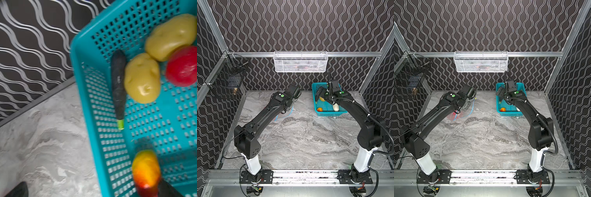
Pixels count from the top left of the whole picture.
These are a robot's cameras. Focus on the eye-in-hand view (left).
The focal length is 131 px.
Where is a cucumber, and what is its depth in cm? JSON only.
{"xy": [119, 85], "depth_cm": 28.4}
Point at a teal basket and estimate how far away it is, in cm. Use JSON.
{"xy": [95, 97], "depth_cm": 26.3}
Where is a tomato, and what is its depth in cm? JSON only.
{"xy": [184, 66], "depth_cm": 20.8}
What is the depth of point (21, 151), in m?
0.455
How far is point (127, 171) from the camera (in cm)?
24.1
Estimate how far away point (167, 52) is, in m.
0.241
